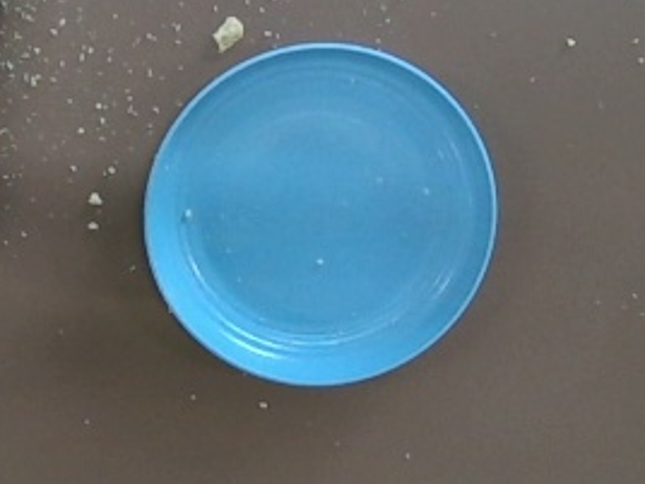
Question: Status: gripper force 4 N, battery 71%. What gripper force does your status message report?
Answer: My status message reports a gripper force of 4 N.

Question: What distance separates the blue plate seen at (318, 213) from the camera?
Answer: ~54.4 centimetres

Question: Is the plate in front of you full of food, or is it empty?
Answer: The plate is empty apart from a few tiny crumbs.

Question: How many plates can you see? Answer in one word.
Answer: One

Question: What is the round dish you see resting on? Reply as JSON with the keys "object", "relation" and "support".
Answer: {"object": "blue plate", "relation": "on", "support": "brown surface"}

